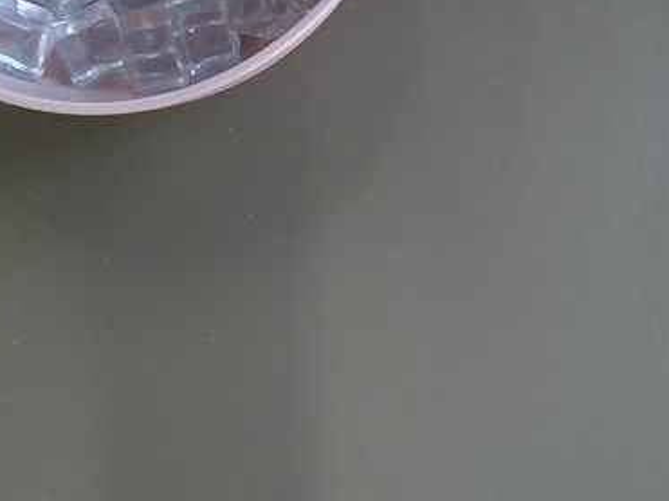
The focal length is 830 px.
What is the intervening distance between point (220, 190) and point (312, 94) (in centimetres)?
5.4

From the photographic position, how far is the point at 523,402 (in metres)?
0.34

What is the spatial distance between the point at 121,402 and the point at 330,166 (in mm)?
132

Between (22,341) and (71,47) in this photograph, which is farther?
(22,341)

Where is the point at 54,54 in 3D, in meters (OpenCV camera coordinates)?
(-0.100, -0.070, 0.293)

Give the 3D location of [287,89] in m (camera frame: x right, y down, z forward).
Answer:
(-0.019, -0.066, 0.338)

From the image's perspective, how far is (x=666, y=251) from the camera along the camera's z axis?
33.0 centimetres

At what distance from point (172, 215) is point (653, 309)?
19.6 centimetres

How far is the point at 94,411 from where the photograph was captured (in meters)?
0.35

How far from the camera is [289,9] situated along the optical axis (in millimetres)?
284

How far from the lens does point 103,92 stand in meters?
0.29

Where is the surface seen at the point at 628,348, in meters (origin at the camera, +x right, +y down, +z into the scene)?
(0.115, 0.039, 0.333)

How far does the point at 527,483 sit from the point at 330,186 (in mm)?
143

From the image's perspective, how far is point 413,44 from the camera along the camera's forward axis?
334 millimetres

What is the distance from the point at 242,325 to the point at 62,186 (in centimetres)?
9.6

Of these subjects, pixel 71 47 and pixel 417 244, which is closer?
pixel 71 47

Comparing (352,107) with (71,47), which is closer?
(71,47)

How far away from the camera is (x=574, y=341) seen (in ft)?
1.09

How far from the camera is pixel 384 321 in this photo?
0.34 meters

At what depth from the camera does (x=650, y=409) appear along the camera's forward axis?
0.33 meters

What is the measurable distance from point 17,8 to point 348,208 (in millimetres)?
145
